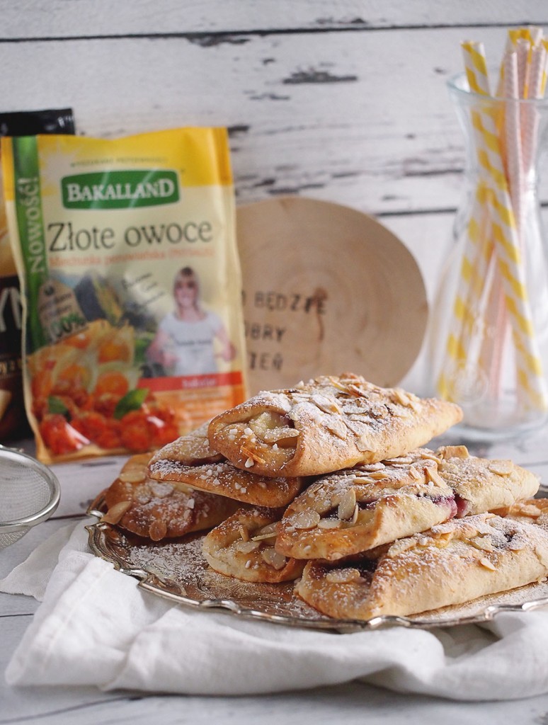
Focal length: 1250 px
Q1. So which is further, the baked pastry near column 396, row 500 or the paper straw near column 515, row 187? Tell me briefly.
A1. The paper straw is farther.

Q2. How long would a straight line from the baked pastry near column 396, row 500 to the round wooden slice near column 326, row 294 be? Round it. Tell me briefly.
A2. Straight line: 26 cm.

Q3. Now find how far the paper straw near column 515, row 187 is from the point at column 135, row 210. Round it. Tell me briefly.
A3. approx 22 cm

